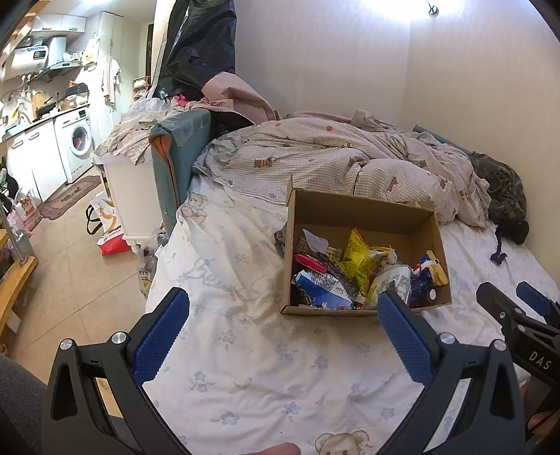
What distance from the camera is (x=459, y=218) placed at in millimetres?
617

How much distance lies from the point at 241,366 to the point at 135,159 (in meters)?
0.745

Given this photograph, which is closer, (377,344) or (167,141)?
(377,344)

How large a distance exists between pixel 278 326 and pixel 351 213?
0.232m

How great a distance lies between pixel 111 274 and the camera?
2.803 feet

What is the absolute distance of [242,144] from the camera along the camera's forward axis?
793mm

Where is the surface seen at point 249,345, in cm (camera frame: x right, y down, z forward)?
(-4.4, 16.8, 28.4)

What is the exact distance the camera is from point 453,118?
1.034 m

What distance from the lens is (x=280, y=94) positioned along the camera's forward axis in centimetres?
146.9

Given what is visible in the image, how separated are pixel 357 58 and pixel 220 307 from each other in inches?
74.42

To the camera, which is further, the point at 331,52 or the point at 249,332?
the point at 331,52

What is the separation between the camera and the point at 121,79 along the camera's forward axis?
1.966 m

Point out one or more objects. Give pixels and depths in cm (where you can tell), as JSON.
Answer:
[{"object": "teal headboard", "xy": [180, 158], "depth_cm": 52.1}, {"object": "blue packet", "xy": [321, 284], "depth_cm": 29.4}, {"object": "open cardboard box", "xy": [357, 212], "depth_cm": 38.4}, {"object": "white cabinet", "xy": [130, 197], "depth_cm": 76.8}, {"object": "rumpled checked duvet", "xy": [339, 158], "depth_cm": 65.2}, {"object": "tiled floor", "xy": [82, 260]}]

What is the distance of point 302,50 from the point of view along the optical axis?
1264 millimetres

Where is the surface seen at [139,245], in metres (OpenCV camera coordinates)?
(-0.692, 0.090, 0.939)

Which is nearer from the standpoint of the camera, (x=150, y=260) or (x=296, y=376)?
(x=296, y=376)

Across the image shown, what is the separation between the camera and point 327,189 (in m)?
0.654

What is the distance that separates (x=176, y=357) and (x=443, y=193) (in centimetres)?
73.9
